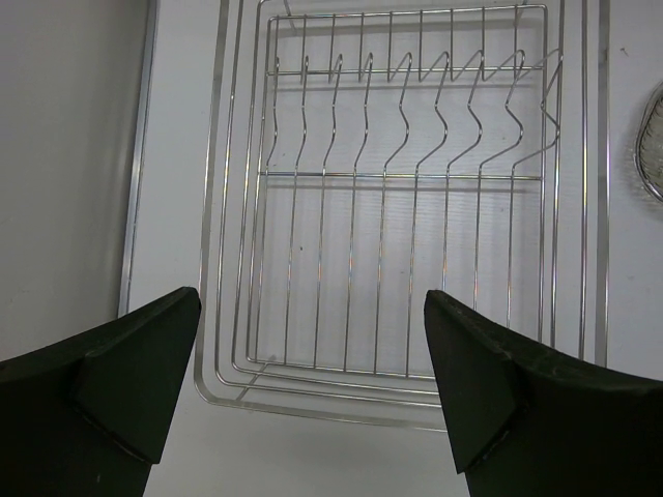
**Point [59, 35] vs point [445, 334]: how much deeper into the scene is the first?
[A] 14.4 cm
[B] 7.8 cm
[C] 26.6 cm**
C

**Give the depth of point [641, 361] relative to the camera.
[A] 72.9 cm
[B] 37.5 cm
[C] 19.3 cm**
B

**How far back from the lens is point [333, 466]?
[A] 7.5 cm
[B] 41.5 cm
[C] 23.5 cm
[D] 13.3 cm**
B

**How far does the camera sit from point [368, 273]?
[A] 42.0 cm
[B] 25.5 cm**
A

